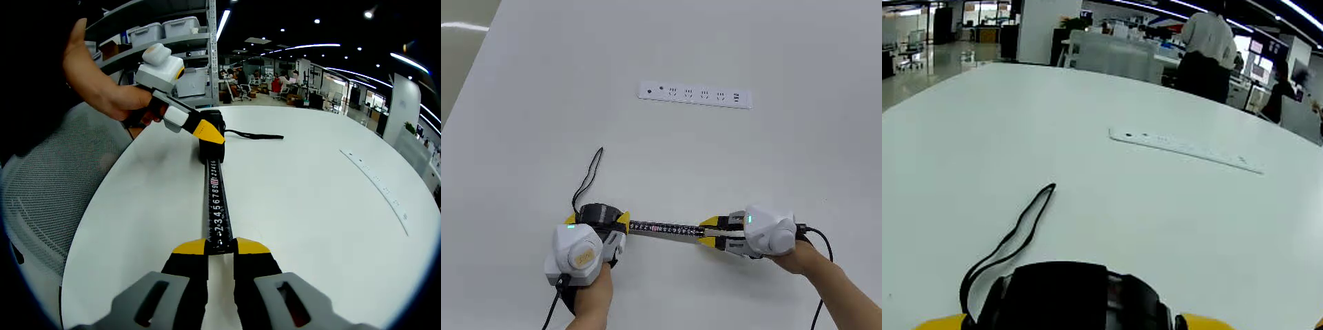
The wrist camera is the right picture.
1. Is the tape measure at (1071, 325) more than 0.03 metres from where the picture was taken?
yes
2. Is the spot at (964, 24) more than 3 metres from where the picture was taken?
yes
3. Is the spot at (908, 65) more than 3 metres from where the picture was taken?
yes
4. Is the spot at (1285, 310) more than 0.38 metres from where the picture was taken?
no
